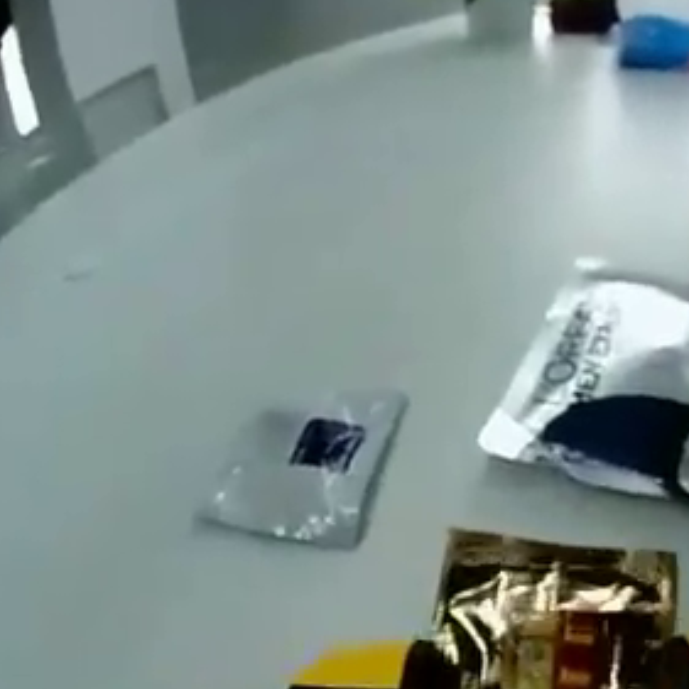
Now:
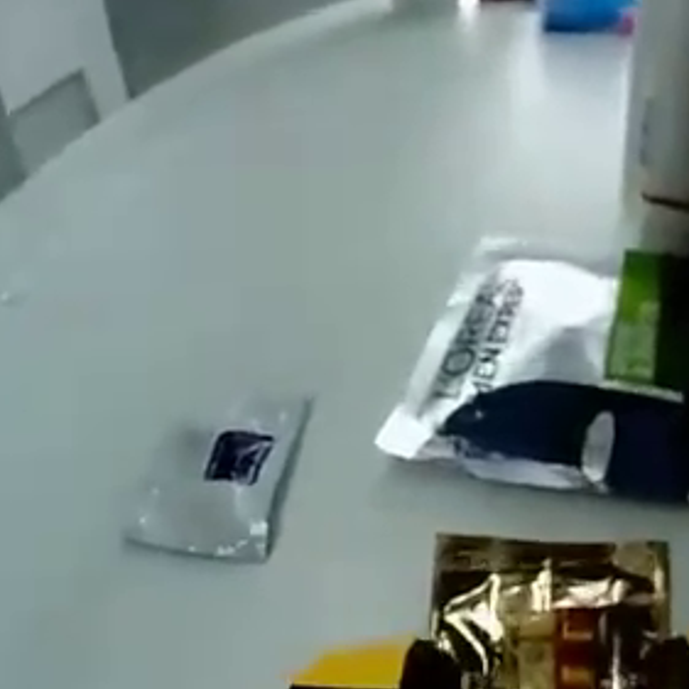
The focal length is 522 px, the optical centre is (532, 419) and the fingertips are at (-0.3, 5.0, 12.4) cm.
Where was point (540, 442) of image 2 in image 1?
[637, 453]
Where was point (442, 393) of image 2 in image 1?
[544, 400]
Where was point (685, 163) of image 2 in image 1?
out of view
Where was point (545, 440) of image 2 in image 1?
[642, 451]
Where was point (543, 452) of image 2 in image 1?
[640, 462]
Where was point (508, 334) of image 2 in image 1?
[607, 350]
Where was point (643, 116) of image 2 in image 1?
out of view
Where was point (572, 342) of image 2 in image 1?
[669, 361]
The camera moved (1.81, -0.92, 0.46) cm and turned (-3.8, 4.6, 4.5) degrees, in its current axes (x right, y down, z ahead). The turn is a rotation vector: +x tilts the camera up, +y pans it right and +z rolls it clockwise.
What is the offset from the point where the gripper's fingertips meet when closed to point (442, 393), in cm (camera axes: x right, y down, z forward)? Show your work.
Same point in image 1: (544, 400)
Lens distortion: small
Corrected for the turn = (544, 400) rotated by (3.8, -4.6, -4.5) degrees = (499, 366)
Disparity in x = 499 - 442 = 57 px
Pixels from centre = 499 - 532 = -33 px
Depth = (focal length × move right - pixels from centre × move ahead) / disparity = (522 × 1.81 - (-33) × 0.46) / 57 = (944.82 - (-15.18)) / 57 = 960 / 57 = 16.8 cm
Right of the camera = (x - centre x) × depth / focal length = (442 - 532) × 16.8 / 522 = -2.9 cm
Down from the camera = (y - centre y) × depth / focal length = (393 - 419) × 16.8 / 522 = -0.8 cm
Offset = (right, down, depth) - fingertips = (-2.9, -0.8, 16.8) - (-0.3, 5.0, 12.4) = (-2.6, -5.8, 4.4) cm
Between the fingers? no
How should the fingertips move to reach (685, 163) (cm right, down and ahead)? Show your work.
Same point in image 1: out of view, so can't triangulate
Estimated depth ≈ 16.8 cm
Right of the camera ≈ 5.6 cm
Down from the camera ≈ -9.4 cm
Offset = (right, down, depth) - fingertips = (5.6, -9.4, 16.8) - (-0.3, 5.0, 12.4) = (5.9, -14.4, 4.4) cm
Between the fingers? no
